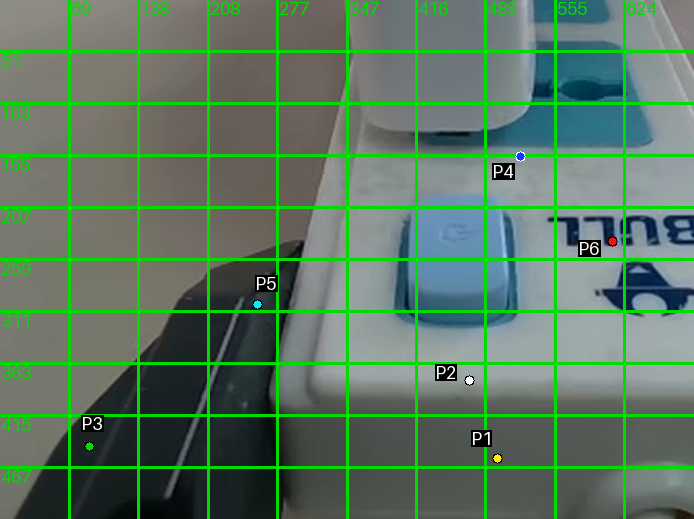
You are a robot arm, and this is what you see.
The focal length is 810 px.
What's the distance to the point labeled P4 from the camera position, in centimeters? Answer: 10.6 centimeters.
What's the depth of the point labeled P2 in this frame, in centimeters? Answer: 7.8 centimeters.
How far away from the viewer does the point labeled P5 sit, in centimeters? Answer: 8.6 centimeters.
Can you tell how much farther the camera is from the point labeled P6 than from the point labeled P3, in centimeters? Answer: 2.2 centimeters.
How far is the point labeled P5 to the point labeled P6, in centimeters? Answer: 4.1 centimeters.
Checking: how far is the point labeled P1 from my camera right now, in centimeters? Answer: 8.2 centimeters.
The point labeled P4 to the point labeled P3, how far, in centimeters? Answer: 6.4 centimeters.
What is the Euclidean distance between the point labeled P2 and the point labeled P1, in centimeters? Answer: 1.0 centimeters.
